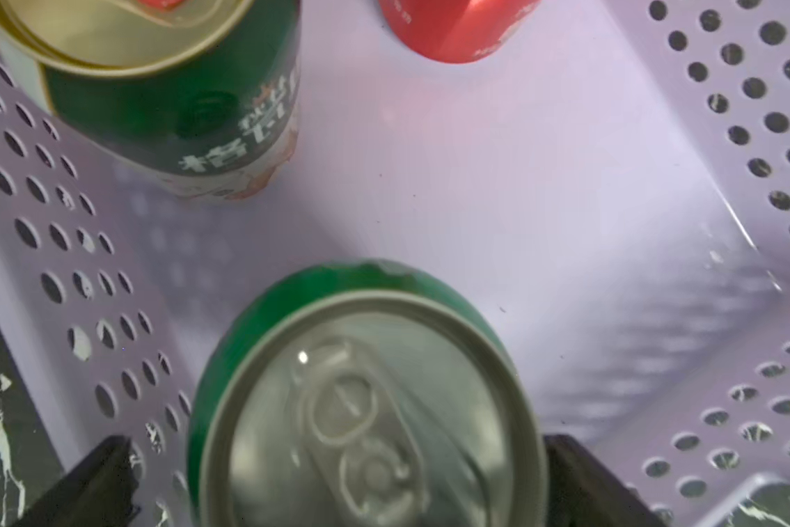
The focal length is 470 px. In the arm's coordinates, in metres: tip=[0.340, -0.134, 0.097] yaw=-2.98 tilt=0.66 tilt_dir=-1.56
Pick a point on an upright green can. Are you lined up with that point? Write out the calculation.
Upright green can: pixel (360, 461)
Spot straight below the gripper: (342, 460)
Error right in the picture ≈ 0.000 m
Error up in the picture ≈ 0.006 m
Picture right, in the arm's axes = (cos(yaw), sin(yaw)) = (cos(-2.98), sin(-2.98)) = (-0.987, -0.161)
Picture up, in the arm's axes = (-sin(yaw), cos(yaw)) = (0.161, -0.987)
Move = error right · picture right + error up · picture up = 0.000 · (-0.987, -0.161) + 0.006 · (0.161, -0.987) = (0.001, -0.006) m
Target = tip + move = (0.340, -0.134) + (0.001, -0.006) = (0.341, -0.140) m
Length of the move = √(0.001² + (-0.006)²) = 0.006 m
Lined up (within 0.02 m)? 0.006 < 0.02, so yes
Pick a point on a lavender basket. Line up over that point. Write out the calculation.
Lavender basket: pixel (773, 113)
Spot straight below the gripper: (342, 460)
Error right in the picture ≈ 0.174 m
Error up in the picture ≈ 0.095 m
Picture right, in the arm's axes = (cos(yaw), sin(yaw)) = (cos(-2.98), sin(-2.98)) = (-0.987, -0.161)
Picture up, in the arm's axes = (-sin(yaw), cos(yaw)) = (0.161, -0.987)
Move = error right · picture right + error up · picture up = 0.174 · (-0.987, -0.161) + 0.095 · (0.161, -0.987) = (-0.156, -0.122) m
Target = tip + move = (0.340, -0.134) + (-0.156, -0.122) = (0.184, -0.256) m
Length of the move = √((-0.156)² + (-0.122)²) = 0.198 m
Lined up before the move (within 0.02 m)? 0.198 ≥ 0.02, so no
